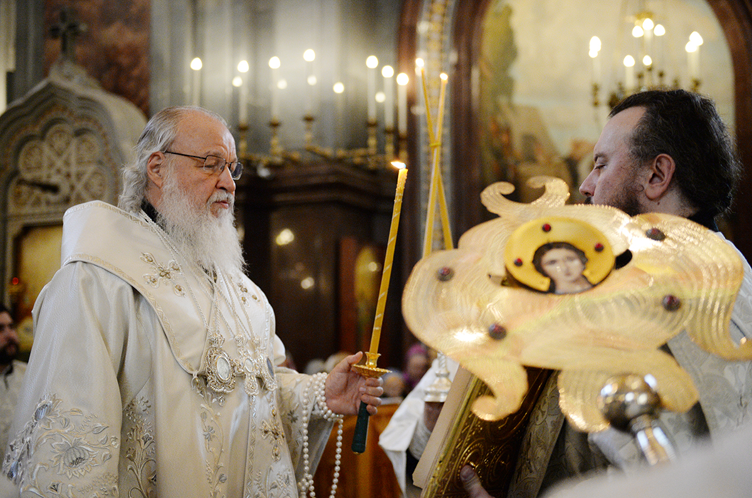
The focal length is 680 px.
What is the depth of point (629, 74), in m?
6.801
